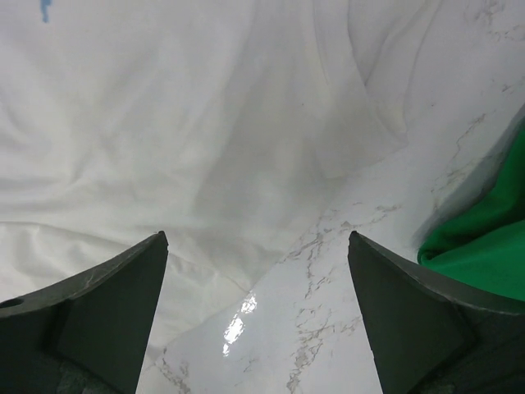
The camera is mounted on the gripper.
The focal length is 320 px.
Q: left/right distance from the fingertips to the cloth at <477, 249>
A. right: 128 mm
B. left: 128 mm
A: A.
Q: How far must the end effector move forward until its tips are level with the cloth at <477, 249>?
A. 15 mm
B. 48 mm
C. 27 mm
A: A.
